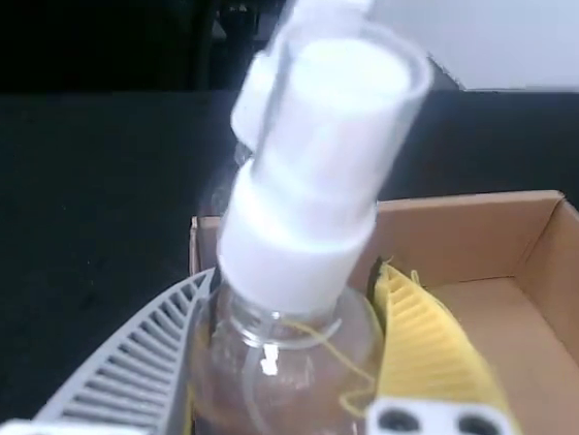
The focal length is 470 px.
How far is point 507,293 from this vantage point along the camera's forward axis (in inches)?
9.01

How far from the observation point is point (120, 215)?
246mm

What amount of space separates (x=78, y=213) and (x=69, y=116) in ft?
0.314

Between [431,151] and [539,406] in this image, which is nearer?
[539,406]

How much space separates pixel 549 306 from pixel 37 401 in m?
0.214

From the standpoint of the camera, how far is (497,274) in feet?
0.757

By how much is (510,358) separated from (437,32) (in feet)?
3.716

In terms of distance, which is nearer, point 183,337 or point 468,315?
point 183,337

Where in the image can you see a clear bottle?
(285,362)

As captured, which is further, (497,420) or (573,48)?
(573,48)

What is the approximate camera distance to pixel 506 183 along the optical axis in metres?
0.309

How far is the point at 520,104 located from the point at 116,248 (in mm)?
335

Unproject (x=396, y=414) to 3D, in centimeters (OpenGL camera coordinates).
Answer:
(1.7, -3.2, -7.8)

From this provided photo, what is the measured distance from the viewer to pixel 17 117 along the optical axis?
298 mm

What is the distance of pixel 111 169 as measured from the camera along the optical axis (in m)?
0.272

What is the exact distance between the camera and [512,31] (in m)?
0.943

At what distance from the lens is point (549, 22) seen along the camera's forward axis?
2.800 ft

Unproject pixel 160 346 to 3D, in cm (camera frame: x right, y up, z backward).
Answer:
(-2.7, -2.7, -9.9)
